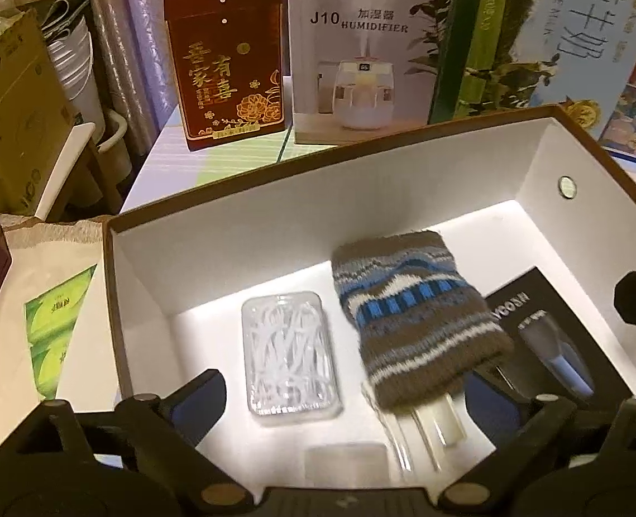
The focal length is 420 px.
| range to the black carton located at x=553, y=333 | 9.6 inches |
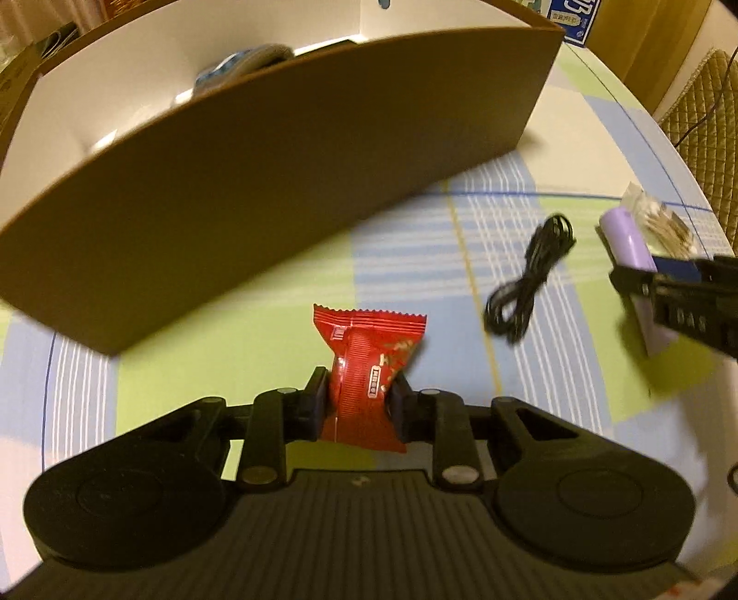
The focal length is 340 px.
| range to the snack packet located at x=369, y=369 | 5.3 inches |
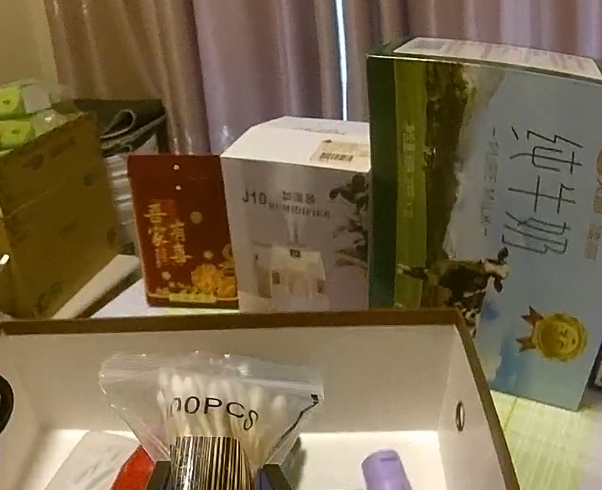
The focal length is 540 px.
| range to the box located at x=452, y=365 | 14.6 inches |
